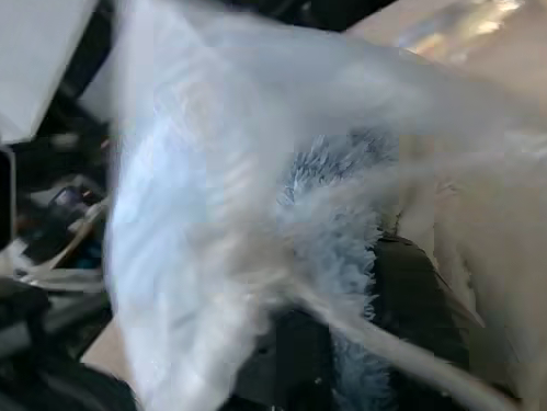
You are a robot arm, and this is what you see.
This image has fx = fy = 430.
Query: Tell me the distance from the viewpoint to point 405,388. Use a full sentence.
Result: The depth of point 405,388 is 5.7cm.
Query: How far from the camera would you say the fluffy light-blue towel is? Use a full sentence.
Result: The fluffy light-blue towel sits 6.4cm from the camera.
